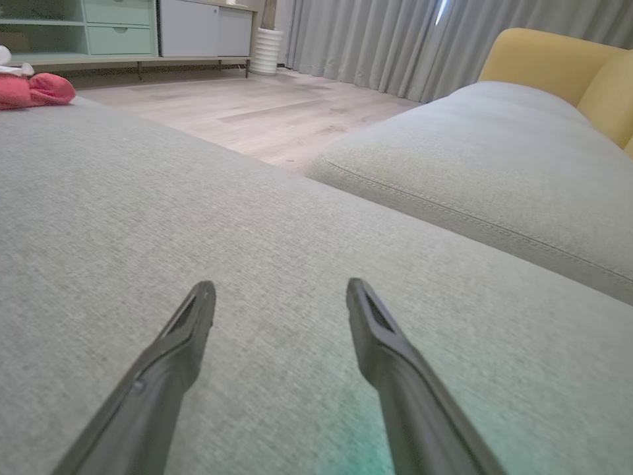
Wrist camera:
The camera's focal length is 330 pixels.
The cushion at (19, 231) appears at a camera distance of 13.5 cm.
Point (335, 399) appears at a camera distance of 10.2 cm.
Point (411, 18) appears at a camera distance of 315.0 cm.
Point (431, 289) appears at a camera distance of 16.8 cm.
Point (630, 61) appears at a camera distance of 153.4 cm.
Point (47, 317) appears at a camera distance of 10.1 cm.
